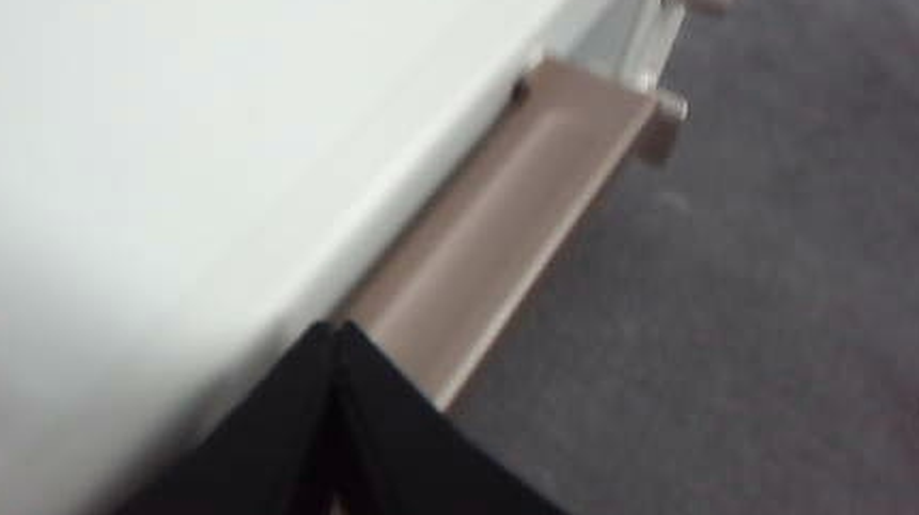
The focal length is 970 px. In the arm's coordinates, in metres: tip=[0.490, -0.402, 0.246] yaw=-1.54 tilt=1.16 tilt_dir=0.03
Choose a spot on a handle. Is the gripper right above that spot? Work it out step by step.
Handle: pixel (441, 295)
Spot straight below the gripper: (340, 448)
Gap right in the image ≈ 0.017 m
Gap up in the image ≈ 0.035 m
Image right, in the arm's axes = (cos(yaw), sin(yaw)) = (cos(-1.54), sin(-1.54)) = (0.031, -1.000)
Image up, in the arm's axes = (-sin(yaw), cos(yaw)) = (1.000, 0.031)
Move = gap right · image right + gap up · image up = 0.017 · (0.031, -1.000) + 0.035 · (1.000, 0.031) = (0.036, -0.016) m
New position = tip + move = (0.490, -0.402) + (0.036, -0.016) = (0.526, -0.418) m
Length of the move = √(0.036² + (-0.016)²) = 0.039 m
Lined up (within 0.02 m)? 0.039 ≥ 0.02, so no
